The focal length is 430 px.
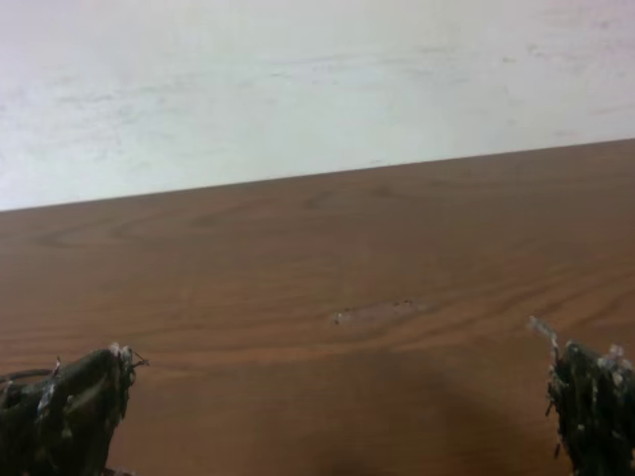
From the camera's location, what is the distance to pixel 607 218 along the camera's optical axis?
1.427ft

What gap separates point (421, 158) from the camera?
60.3cm

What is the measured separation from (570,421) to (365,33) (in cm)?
51.6

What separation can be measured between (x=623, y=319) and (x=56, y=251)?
22.43 inches

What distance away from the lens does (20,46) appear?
515 millimetres

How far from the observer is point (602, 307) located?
1.086 feet

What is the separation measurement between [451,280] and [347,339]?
0.113 metres

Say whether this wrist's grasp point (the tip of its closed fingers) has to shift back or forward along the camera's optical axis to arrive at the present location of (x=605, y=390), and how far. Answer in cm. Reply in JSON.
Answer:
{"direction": "back", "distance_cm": 2.0}

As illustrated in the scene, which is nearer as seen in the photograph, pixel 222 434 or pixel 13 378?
pixel 222 434

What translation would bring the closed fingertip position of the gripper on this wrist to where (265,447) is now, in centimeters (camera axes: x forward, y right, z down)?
(17.2, -3.5, 9.6)

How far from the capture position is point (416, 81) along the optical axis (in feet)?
1.794

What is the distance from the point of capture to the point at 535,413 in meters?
0.262

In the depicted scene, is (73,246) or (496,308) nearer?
(496,308)

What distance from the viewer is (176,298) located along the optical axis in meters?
0.406

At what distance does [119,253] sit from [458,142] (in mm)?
457

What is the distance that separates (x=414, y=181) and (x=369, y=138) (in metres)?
0.088

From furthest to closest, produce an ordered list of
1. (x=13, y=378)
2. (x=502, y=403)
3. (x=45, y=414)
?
(x=13, y=378), (x=502, y=403), (x=45, y=414)

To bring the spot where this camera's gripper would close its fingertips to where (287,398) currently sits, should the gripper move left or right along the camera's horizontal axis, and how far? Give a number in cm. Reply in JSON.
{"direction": "left", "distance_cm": 2.3}

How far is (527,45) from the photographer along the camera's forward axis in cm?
52.9

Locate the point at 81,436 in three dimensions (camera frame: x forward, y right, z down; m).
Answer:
(0.083, -0.045, 0.038)

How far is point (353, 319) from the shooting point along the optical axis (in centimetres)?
35.4

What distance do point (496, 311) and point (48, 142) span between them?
0.583 m

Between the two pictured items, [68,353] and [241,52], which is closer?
[68,353]

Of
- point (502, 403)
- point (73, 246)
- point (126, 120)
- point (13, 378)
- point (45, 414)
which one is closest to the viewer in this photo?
point (45, 414)

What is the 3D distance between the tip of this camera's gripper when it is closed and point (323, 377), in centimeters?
22.2

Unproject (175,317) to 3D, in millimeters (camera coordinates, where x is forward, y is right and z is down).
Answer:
(382, -125, 71)

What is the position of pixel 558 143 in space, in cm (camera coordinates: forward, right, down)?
(60.1, 34.6, -13.5)
